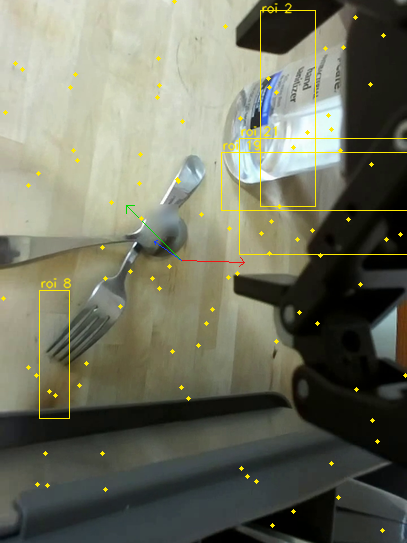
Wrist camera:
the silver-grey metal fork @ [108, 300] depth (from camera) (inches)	11.2
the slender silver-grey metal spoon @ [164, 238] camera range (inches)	13.0
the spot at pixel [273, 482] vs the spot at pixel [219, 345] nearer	spot at pixel [273, 482]
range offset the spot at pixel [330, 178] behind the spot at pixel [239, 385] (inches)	3.9
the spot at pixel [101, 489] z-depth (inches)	6.5
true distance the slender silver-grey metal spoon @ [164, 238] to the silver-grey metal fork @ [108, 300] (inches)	2.9
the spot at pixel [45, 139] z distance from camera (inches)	10.6
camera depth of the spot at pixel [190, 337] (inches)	13.9
